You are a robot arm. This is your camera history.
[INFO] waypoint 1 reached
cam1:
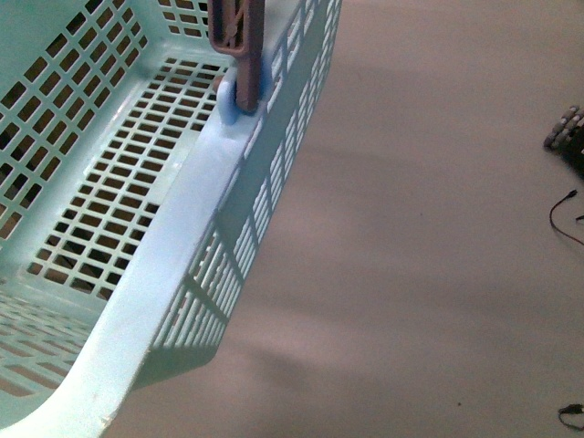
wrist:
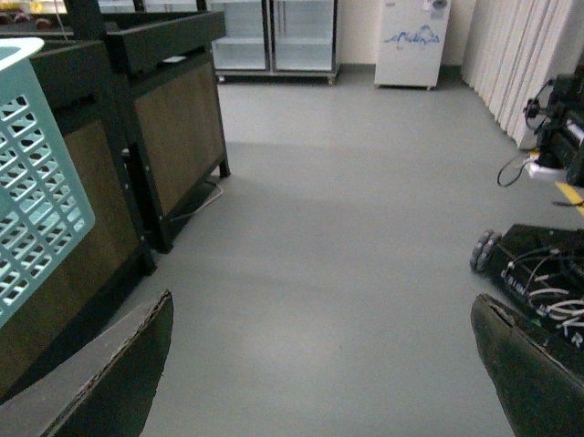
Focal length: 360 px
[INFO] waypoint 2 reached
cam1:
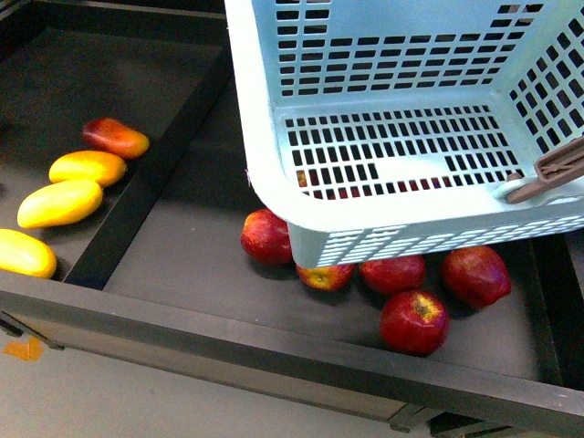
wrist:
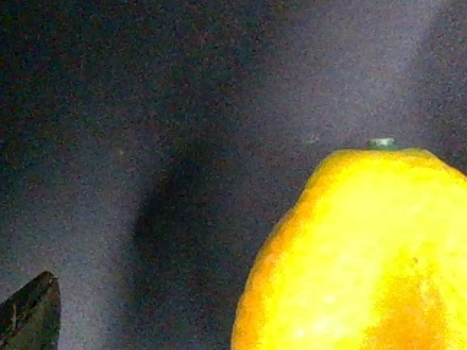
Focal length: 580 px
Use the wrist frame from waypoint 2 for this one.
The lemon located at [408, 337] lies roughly 3 cm from the fingertips.
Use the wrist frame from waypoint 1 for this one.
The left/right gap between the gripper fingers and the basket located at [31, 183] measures 25 cm to the left.
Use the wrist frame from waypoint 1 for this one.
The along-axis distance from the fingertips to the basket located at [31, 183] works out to 23 cm.
